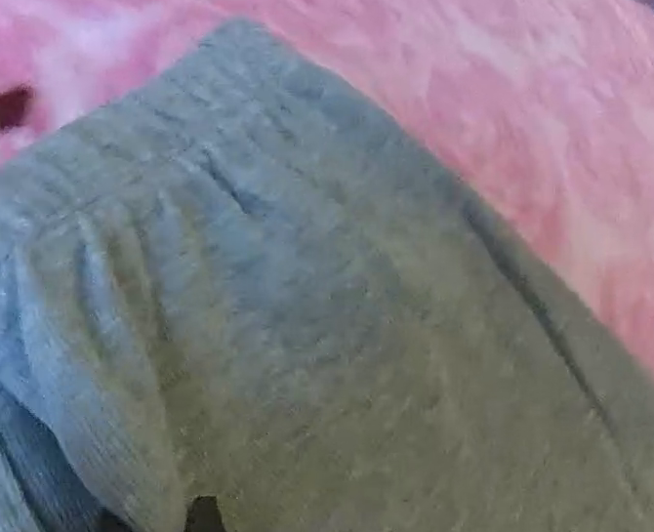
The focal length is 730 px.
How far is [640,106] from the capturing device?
1.568 feet

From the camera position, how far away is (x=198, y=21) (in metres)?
0.290

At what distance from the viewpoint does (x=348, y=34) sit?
339 mm

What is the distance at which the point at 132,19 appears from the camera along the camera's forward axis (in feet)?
0.894

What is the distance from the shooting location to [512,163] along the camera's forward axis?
347mm

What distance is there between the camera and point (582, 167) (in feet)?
1.255

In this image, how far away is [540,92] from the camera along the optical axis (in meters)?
0.404

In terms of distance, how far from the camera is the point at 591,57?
478 millimetres

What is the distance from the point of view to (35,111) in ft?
0.741

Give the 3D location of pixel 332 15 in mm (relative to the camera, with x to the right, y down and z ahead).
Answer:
(6, -118, 341)
